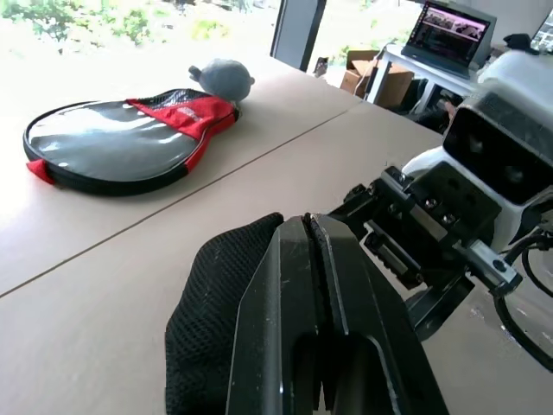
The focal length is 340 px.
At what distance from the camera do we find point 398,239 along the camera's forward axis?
0.175m

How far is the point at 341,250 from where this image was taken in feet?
0.241

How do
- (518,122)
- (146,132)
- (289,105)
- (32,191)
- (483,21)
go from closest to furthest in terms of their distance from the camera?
(518,122) < (32,191) < (146,132) < (289,105) < (483,21)

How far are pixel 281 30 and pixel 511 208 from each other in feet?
4.195

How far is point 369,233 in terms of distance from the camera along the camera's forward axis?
7.67 inches

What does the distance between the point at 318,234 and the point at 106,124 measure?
15.19 inches

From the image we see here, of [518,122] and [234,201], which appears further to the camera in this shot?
[234,201]

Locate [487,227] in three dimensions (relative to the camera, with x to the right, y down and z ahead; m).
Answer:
(0.097, 0.009, 0.158)

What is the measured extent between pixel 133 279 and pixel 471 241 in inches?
9.01

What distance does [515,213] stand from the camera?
15.7 cm

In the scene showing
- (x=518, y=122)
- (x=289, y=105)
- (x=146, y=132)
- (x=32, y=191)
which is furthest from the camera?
(x=289, y=105)

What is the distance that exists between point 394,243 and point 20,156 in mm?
356

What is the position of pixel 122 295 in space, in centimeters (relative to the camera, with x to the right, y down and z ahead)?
(-11.3, 6.4, 25.1)

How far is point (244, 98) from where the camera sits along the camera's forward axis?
22.62 inches

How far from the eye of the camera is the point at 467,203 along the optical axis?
0.158 meters

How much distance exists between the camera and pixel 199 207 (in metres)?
0.346

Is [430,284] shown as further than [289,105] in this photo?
No

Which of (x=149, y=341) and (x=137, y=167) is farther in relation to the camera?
(x=137, y=167)

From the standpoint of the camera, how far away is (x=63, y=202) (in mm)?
308

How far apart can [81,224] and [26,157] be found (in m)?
0.110

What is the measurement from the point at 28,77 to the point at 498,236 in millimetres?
556

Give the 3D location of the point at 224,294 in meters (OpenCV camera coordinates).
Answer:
(-0.016, 0.026, 0.103)

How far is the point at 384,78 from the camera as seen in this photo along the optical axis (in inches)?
53.62
